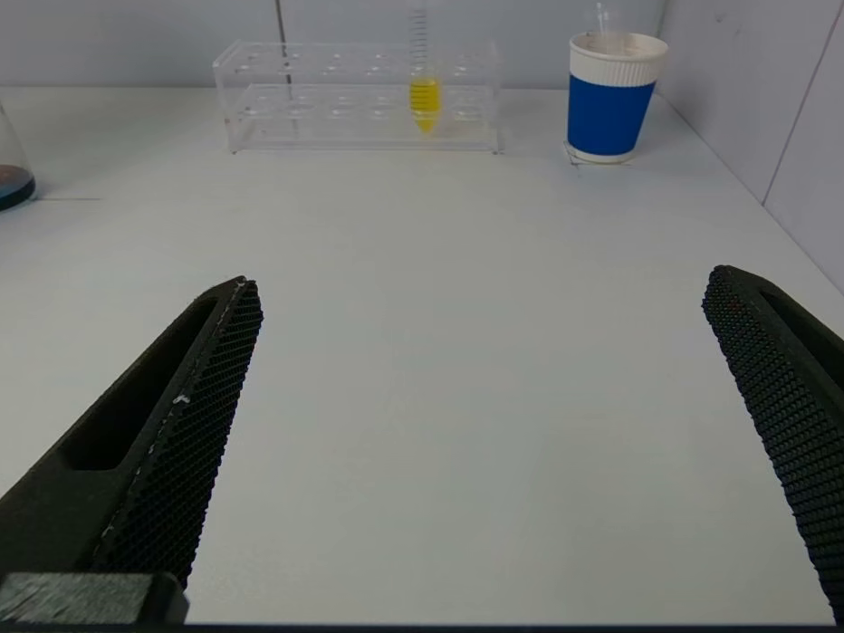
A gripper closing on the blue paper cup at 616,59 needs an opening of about 6.2 cm.
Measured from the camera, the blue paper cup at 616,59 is 44.1 cm away.
